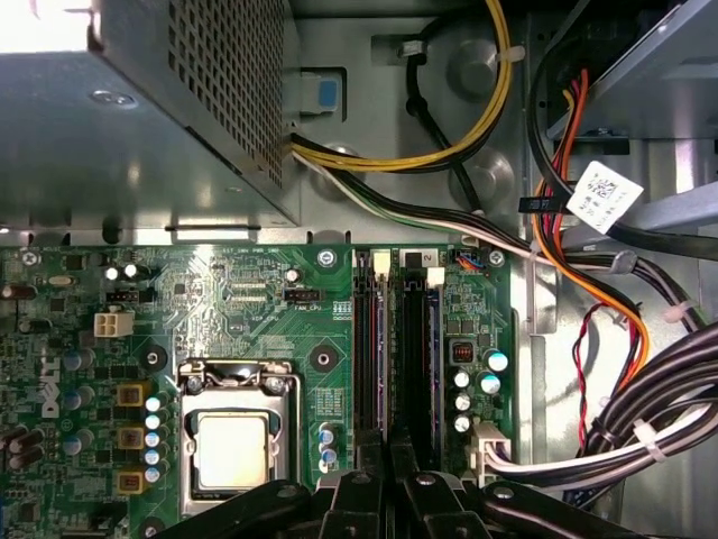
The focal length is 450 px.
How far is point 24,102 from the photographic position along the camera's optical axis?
6.7 centimetres

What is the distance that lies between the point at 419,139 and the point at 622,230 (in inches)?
4.24

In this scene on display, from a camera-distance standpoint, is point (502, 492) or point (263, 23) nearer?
point (502, 492)

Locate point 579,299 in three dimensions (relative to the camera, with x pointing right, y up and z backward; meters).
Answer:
(0.100, -0.011, -0.199)

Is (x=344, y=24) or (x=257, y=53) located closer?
(x=257, y=53)

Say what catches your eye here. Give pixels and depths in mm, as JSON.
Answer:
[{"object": "processor socket", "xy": [230, 444], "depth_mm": 184}, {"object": "power supply box", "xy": [136, 125], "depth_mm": 77}]

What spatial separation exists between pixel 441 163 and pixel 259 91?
73 millimetres

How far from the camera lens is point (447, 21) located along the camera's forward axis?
0.203 m

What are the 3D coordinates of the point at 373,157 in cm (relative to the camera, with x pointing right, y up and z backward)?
(0.7, 5.3, -20.4)

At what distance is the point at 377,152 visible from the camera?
20.4 centimetres

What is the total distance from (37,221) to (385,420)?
0.167 meters

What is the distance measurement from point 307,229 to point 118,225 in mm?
84

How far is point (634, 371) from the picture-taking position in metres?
0.181

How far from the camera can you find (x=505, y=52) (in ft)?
0.492

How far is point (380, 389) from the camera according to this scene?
0.581ft

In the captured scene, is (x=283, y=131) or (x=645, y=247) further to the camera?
(x=283, y=131)

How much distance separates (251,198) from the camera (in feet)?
0.456

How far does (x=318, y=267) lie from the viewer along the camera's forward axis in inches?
7.57
